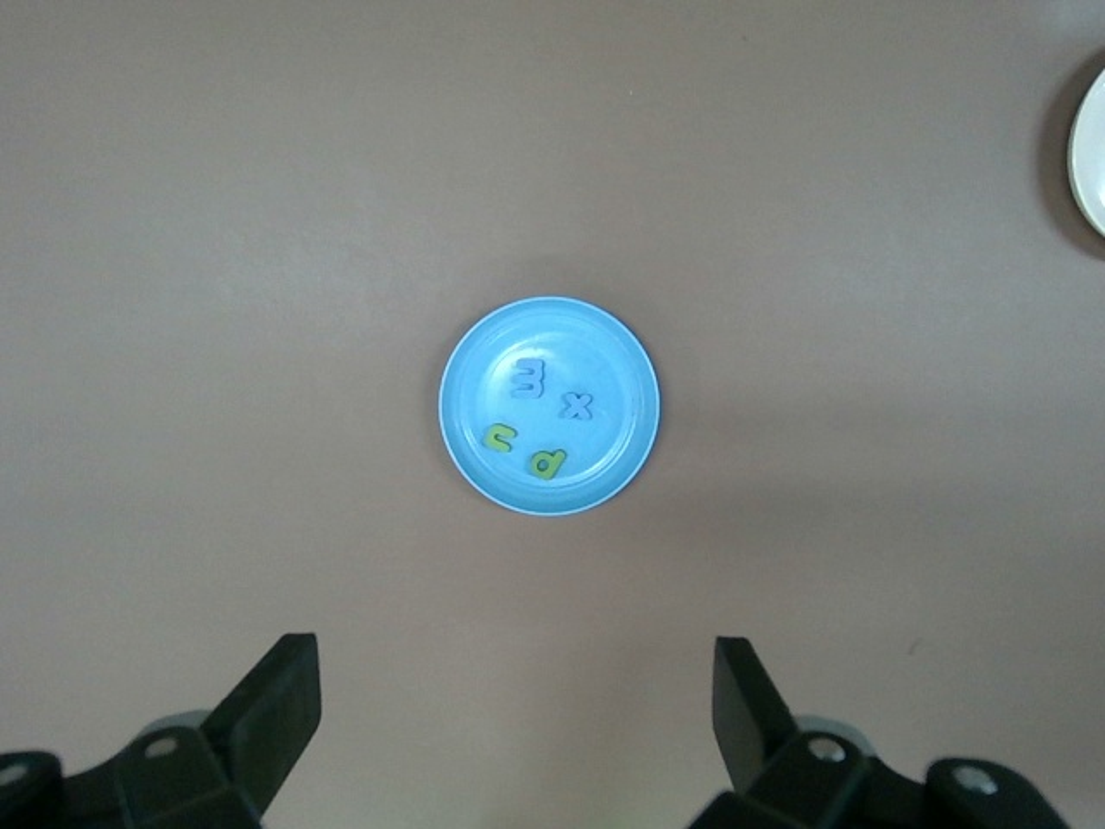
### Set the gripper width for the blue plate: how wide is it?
200 millimetres

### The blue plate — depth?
626 millimetres

